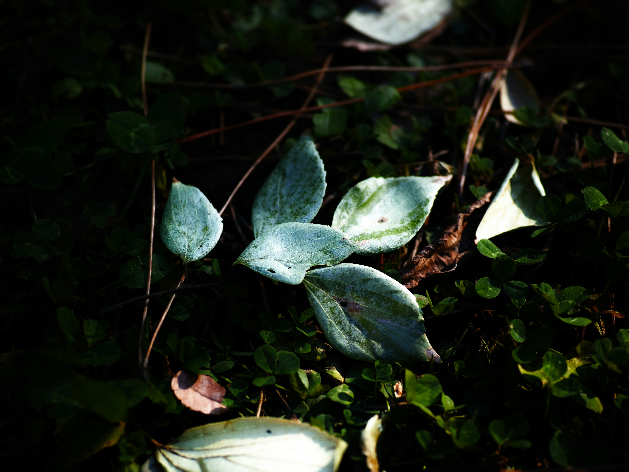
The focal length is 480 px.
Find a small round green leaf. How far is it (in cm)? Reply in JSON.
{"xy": [131, 131], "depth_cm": 16.0}
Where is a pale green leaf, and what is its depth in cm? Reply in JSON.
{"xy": [368, 314], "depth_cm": 13.4}
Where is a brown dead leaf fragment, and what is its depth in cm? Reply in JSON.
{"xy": [445, 247], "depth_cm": 14.9}
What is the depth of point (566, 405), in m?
0.13
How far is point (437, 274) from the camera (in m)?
0.15
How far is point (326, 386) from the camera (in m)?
0.13
